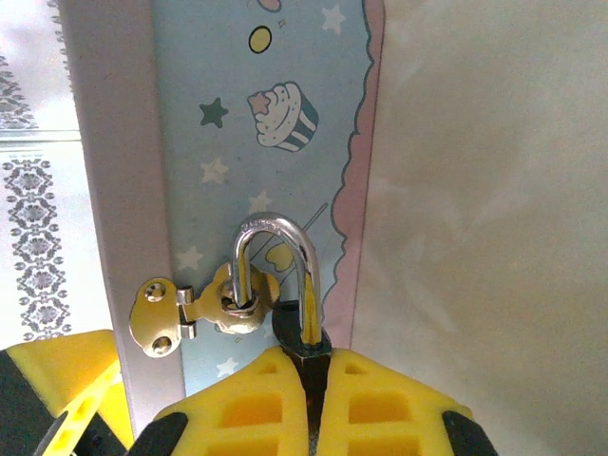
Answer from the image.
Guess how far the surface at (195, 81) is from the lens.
3.1 inches
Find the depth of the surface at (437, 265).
3.7 inches
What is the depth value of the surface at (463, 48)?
3.1 inches
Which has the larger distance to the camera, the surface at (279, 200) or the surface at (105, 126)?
the surface at (279, 200)
